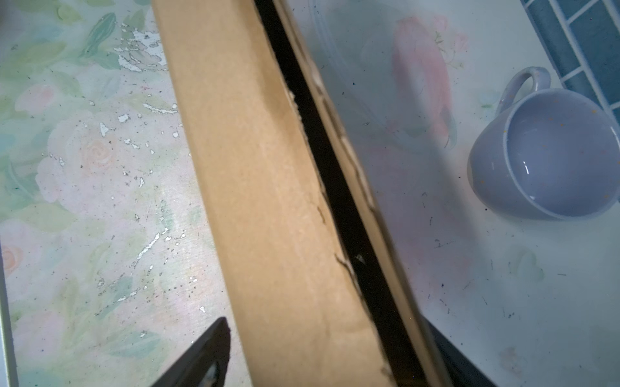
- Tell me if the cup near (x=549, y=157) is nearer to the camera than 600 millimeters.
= Yes
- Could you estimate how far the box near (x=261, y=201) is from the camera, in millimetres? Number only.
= 73
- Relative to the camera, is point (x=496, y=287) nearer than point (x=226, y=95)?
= No
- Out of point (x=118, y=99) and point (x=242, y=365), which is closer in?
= point (x=242, y=365)
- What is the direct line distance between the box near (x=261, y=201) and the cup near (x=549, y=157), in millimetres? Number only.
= 337
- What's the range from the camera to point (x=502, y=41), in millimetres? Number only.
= 317
